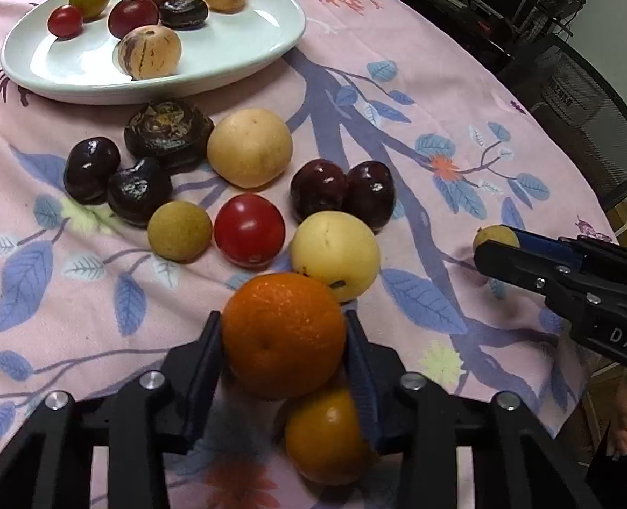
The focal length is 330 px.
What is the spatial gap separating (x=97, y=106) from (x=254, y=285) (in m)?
0.160

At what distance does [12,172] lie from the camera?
12.1cm

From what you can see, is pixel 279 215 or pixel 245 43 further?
pixel 245 43

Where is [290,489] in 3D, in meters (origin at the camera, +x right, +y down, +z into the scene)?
(-0.006, 0.090, 0.103)

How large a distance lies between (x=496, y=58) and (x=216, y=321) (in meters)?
1.061

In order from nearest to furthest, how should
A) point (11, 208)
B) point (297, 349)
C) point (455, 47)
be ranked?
point (297, 349) → point (11, 208) → point (455, 47)

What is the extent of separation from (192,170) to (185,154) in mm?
15

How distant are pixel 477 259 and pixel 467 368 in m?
0.056

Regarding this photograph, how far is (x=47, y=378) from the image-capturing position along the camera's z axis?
95mm

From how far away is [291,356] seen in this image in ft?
0.323

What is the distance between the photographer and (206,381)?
0.282ft

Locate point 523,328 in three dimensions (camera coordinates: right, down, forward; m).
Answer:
(0.120, 0.043, 0.158)

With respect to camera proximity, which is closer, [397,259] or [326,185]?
[326,185]

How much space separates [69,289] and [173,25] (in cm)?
22.9

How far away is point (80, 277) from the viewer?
119 millimetres

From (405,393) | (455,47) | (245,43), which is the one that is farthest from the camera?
(455,47)

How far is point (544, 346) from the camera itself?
14.1 cm

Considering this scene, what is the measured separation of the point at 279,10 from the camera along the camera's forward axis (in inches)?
9.49

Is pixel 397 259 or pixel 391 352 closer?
pixel 391 352

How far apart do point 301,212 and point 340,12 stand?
0.301 metres

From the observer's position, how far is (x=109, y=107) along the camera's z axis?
16.0cm

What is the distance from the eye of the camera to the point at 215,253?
5.66 inches

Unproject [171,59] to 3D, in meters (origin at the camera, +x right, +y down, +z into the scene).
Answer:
(-0.085, -0.120, 0.164)
